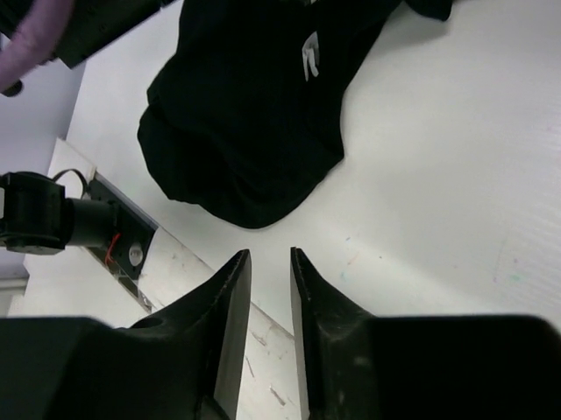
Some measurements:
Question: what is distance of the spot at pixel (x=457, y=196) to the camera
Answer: 8.7 inches.

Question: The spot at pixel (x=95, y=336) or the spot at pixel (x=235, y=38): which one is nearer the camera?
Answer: The spot at pixel (x=95, y=336).

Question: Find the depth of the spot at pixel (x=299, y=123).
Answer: 11.2 inches.

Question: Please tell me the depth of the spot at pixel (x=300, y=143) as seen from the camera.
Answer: 11.1 inches.

